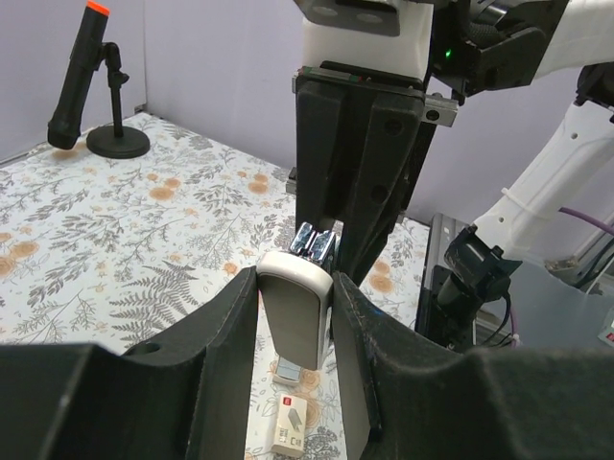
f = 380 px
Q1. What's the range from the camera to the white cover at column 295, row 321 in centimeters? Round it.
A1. 15 centimeters

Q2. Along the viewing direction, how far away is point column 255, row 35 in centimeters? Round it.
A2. 75 centimeters

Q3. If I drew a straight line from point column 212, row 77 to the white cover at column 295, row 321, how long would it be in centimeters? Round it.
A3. 81 centimeters

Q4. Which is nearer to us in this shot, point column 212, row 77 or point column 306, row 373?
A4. point column 306, row 373

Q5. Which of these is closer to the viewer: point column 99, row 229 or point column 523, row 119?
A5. point column 99, row 229

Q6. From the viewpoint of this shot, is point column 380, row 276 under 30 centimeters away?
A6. no

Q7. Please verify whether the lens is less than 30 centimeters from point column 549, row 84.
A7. no

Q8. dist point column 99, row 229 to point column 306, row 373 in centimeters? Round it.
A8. 37 centimeters

